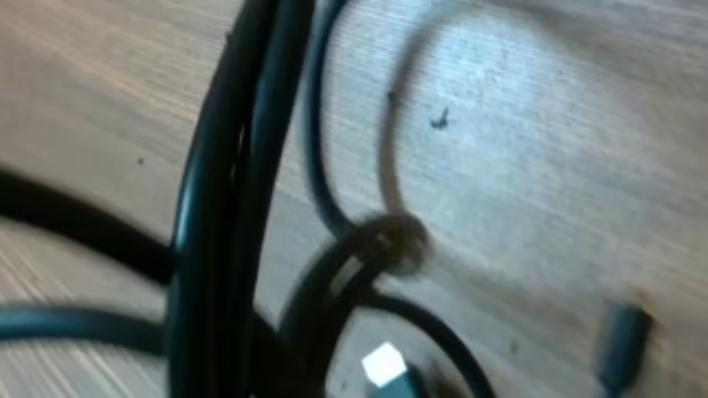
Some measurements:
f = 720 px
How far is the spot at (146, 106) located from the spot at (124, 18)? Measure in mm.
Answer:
roughly 64 mm
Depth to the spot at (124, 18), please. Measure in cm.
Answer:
roughly 42.7 cm
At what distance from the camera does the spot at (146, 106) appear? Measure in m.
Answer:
roughly 0.400 m
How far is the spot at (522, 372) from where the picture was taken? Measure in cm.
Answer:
roughly 24.1 cm
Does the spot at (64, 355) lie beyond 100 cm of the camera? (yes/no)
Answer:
no
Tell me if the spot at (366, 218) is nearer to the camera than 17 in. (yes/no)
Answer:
yes
